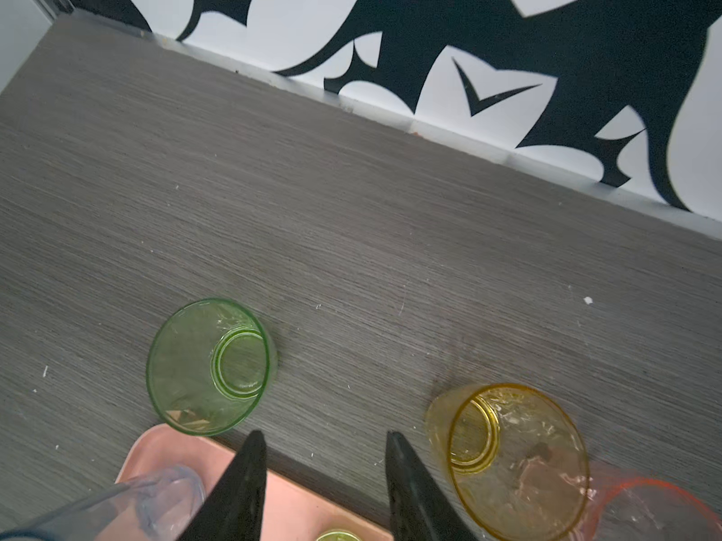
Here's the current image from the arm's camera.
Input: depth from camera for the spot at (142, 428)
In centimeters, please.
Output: 25.9cm
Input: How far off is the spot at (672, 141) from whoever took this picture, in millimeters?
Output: 319mm
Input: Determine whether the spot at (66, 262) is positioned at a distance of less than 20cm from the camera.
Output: no
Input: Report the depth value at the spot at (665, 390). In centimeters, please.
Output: 30.6cm
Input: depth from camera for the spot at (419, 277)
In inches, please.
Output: 12.4in
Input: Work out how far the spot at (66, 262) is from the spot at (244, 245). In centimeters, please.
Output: 19.1cm
